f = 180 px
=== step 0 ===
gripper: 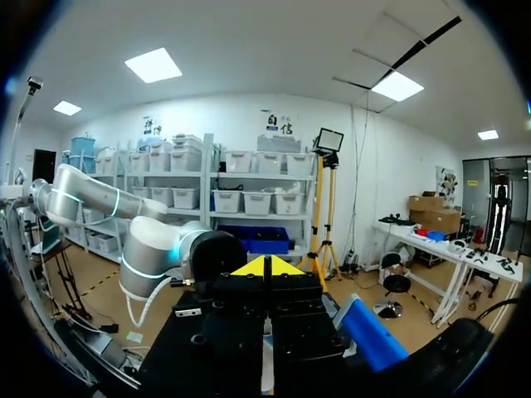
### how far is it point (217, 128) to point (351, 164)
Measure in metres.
The distance separating point (217, 128) and point (351, 164) is roughly 2.02 m.

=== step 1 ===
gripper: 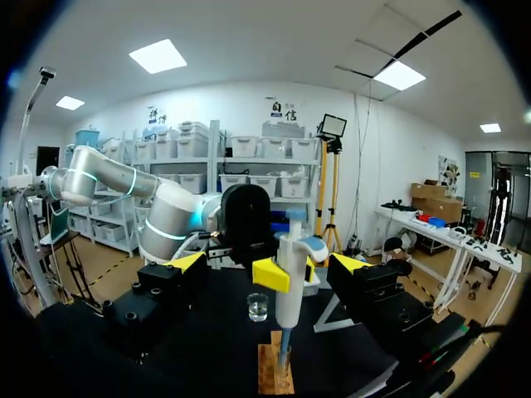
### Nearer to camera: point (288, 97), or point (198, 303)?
The nearer to the camera, of point (288, 97) and point (198, 303), is point (198, 303).

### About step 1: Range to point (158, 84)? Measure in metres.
Point (158, 84) appears at a camera distance of 1.93 m.

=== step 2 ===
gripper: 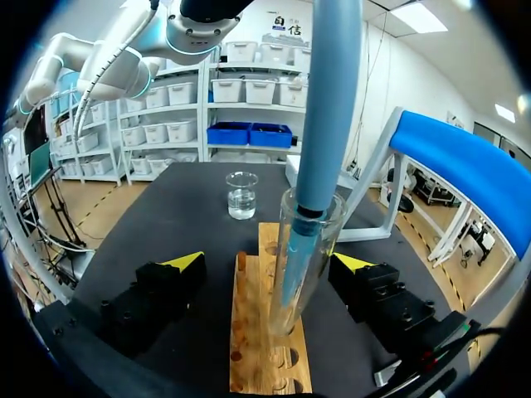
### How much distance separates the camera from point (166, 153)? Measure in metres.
Seen from the camera, point (166, 153) lies at a depth of 1.96 m.

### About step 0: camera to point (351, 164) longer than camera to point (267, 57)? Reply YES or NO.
YES.

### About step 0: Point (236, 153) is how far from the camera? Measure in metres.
Point (236, 153) is at a depth of 1.74 m.

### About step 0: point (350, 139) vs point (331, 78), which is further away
Depth comparison of point (350, 139) and point (331, 78): the farther is point (350, 139).

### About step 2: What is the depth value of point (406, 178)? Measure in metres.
Point (406, 178) appears at a camera distance of 2.07 m.

